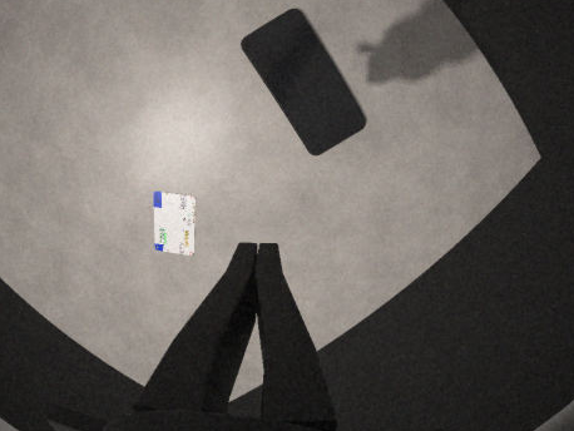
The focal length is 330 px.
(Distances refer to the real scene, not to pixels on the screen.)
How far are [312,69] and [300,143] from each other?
0.275ft

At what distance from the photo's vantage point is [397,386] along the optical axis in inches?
68.17

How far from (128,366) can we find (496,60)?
1433 millimetres

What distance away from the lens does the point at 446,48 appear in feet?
1.04

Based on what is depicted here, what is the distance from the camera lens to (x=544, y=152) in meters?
1.12

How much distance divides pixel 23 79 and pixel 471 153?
0.59 meters

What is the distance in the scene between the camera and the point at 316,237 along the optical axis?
0.42 m

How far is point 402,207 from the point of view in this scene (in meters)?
0.41

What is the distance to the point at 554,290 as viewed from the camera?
4.915ft

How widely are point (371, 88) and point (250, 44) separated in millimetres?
140

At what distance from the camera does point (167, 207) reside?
39.3 centimetres

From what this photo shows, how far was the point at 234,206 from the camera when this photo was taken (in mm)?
396

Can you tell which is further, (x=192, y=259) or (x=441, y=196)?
(x=192, y=259)

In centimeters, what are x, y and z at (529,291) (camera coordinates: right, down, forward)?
(133.4, 45.2, 147.3)

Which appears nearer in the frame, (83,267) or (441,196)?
(441,196)

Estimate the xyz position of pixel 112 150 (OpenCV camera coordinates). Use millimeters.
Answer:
(-212, -75, 359)
